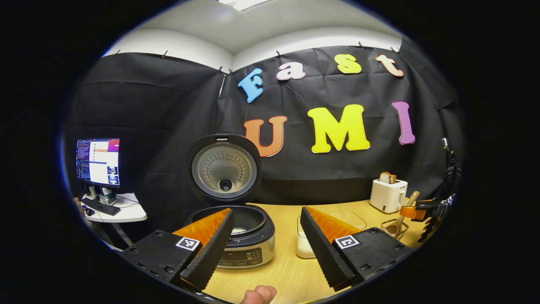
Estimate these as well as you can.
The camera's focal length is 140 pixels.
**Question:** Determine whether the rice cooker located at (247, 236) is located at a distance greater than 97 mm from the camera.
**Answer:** Yes.

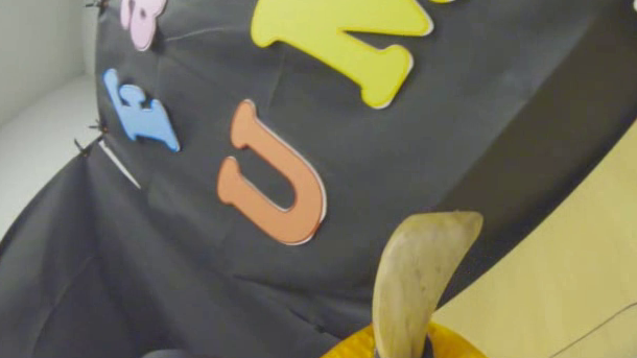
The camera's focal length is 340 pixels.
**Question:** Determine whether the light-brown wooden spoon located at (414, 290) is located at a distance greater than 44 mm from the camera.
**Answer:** Yes.

